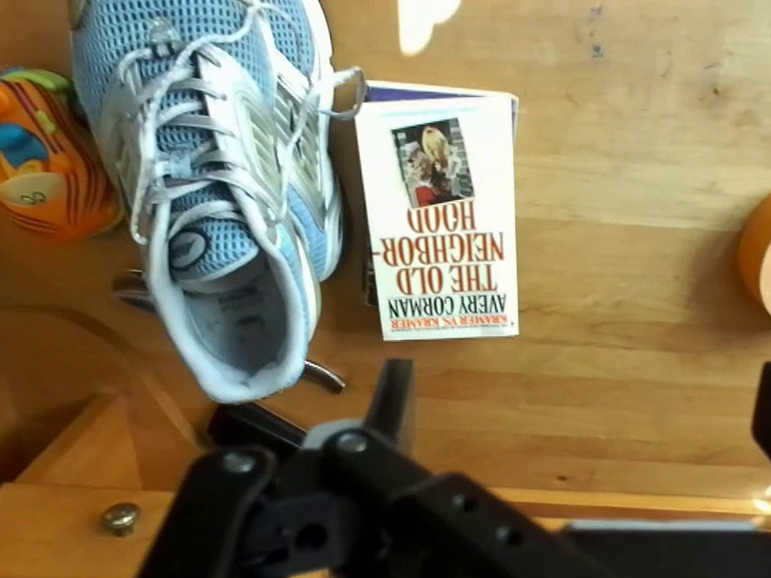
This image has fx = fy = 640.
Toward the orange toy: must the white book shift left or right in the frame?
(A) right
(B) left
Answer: (B) left
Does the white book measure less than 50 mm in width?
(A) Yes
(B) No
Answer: (B) No
